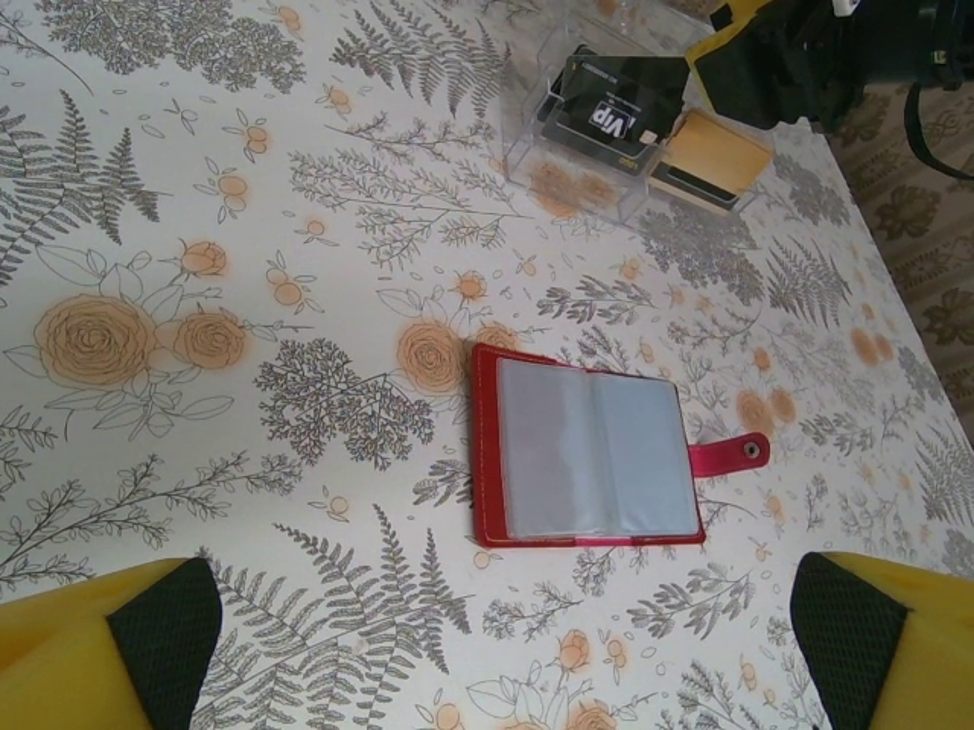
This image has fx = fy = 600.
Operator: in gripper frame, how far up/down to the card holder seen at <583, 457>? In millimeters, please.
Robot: 114 mm down
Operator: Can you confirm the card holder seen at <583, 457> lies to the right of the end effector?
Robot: yes
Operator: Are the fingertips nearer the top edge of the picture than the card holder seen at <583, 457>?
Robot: no
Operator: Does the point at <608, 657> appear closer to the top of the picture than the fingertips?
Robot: no
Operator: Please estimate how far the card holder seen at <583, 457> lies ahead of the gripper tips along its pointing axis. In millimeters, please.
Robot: 200 mm
